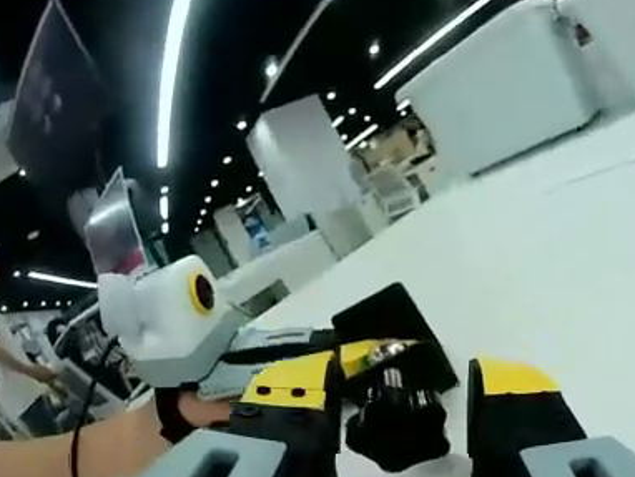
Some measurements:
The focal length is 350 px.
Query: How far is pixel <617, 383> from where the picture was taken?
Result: 0.091 m.
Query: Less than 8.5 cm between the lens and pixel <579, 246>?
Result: No.
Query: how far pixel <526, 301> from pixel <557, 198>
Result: 0.190 m.
